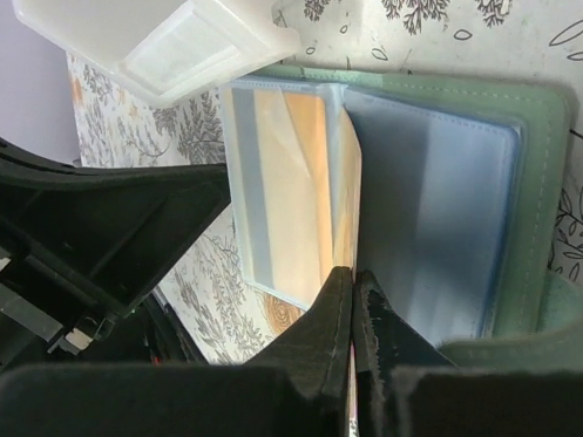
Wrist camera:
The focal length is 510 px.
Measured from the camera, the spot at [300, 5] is 18.3 centimetres away.
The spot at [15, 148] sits 25.8 centimetres from the camera.
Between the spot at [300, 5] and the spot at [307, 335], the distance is 13.4 centimetres.
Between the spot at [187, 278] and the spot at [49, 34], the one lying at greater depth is the spot at [187, 278].
